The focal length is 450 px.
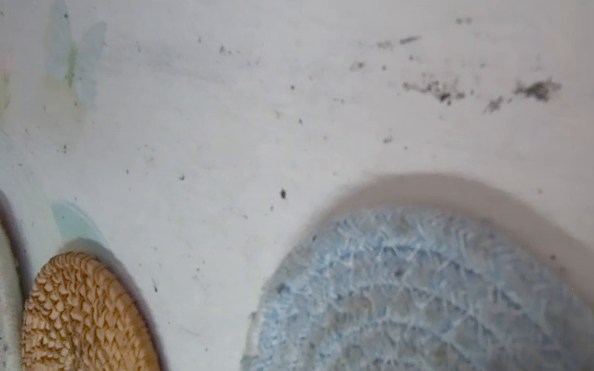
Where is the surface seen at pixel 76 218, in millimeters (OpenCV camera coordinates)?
(-84, 13, 210)

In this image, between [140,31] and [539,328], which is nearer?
[539,328]

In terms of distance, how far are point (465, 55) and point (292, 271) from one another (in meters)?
0.066

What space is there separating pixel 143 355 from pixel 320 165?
98 millimetres

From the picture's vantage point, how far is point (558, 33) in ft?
0.241

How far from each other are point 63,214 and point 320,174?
14.3 centimetres

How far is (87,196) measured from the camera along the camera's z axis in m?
0.202

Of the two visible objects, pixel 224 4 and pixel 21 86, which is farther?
pixel 21 86

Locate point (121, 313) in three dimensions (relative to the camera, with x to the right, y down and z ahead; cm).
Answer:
(-5.8, 4.3, 17.6)

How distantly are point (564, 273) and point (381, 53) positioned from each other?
0.194 ft

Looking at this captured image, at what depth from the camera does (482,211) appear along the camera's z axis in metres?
0.085

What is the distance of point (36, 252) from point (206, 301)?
0.124 metres

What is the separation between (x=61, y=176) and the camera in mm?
216

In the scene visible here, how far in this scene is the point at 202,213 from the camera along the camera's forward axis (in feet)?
0.492

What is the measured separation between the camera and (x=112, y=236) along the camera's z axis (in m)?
0.190

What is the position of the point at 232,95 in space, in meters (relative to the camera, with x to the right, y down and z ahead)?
(-0.016, -0.023, 0.138)

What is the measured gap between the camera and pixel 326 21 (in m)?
0.112

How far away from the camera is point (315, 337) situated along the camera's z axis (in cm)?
11.3

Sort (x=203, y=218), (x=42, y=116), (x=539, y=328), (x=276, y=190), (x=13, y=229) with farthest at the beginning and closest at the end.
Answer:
(x=13, y=229)
(x=42, y=116)
(x=203, y=218)
(x=276, y=190)
(x=539, y=328)

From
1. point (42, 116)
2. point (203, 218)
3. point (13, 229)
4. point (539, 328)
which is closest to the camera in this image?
point (539, 328)

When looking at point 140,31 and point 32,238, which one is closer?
point 140,31

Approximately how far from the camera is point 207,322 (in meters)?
0.151

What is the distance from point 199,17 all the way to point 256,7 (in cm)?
2.4
